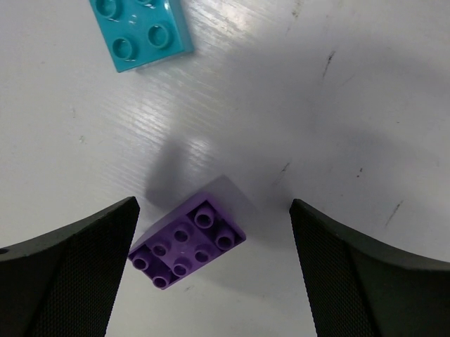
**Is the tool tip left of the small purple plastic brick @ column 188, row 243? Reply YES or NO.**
NO

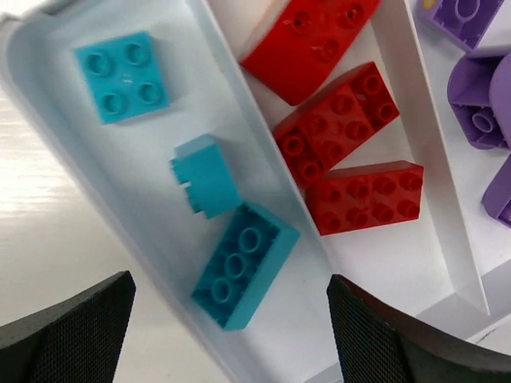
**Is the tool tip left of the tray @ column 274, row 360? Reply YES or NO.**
YES

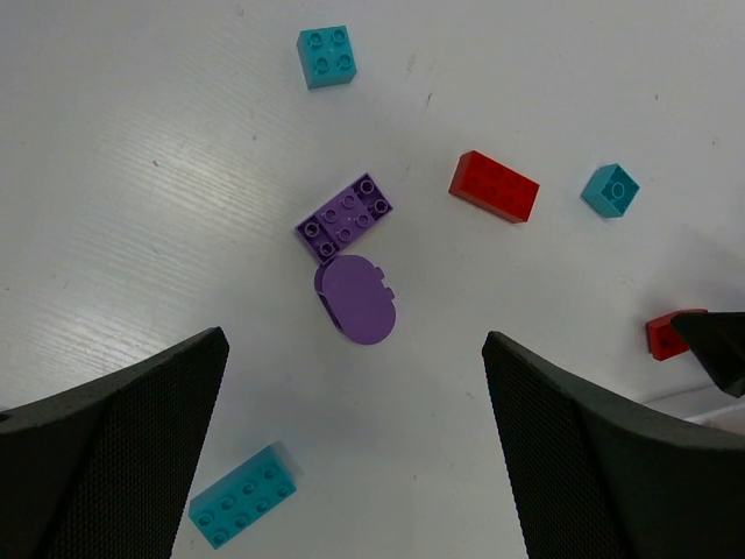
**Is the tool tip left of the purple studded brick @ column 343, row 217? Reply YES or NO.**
NO

